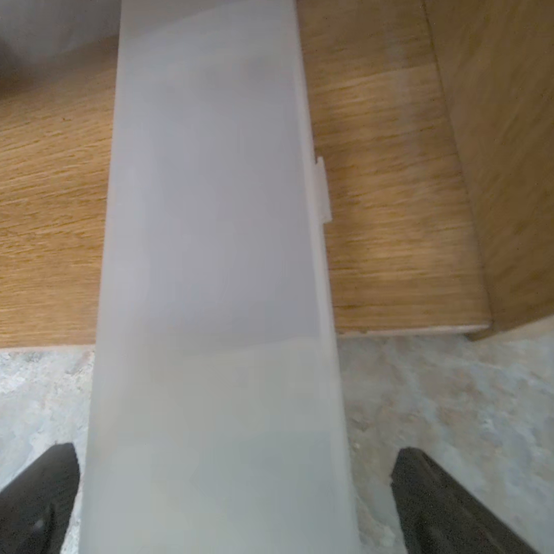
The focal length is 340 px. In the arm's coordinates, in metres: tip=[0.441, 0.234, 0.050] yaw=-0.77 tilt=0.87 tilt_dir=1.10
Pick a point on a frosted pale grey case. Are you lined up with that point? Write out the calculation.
Frosted pale grey case: at (214, 207)
Where the gripper would land if it went straight down: (250, 451)
Error right in the picture ≈ -0.004 m
Error up in the picture ≈ 0.067 m
Picture right, in the arm's axes = (cos(yaw), sin(yaw)) = (cos(-0.77), sin(-0.77)) = (0.718, -0.696)
Picture up, in the arm's axes = (-sin(yaw), cos(yaw)) = (0.696, 0.718)
Move = error right · picture right + error up · picture up = -0.004 · (0.718, -0.696) + 0.067 · (0.696, 0.718) = (0.044, 0.051) m
Goal = tip + move = (0.441, 0.234) + (0.044, 0.051) = (0.485, 0.285) m
Distance to move = √(0.044² + 0.051²) = 0.067 m
Lined up (within 0.02 m)? 0.067 ≥ 0.02, so no
